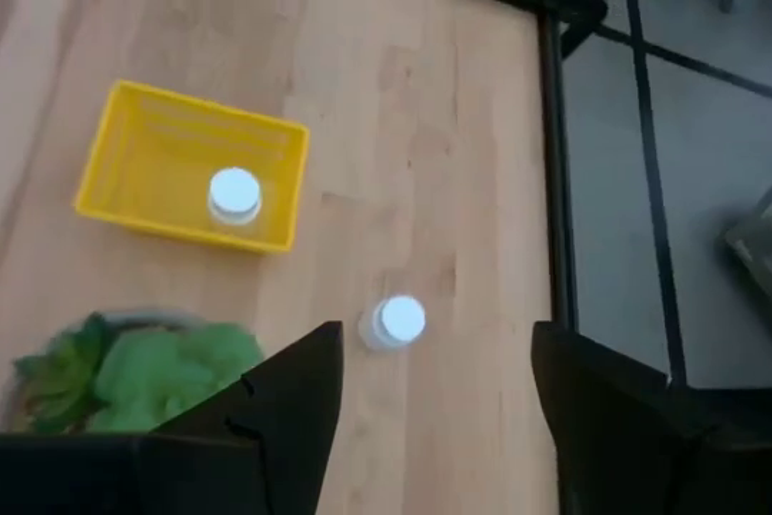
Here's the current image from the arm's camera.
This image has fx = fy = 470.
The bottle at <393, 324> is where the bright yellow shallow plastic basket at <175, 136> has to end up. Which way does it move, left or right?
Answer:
Right.
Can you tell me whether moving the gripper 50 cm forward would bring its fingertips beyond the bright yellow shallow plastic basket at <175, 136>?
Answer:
Yes.
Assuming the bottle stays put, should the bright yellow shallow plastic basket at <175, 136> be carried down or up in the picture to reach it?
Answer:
Down.
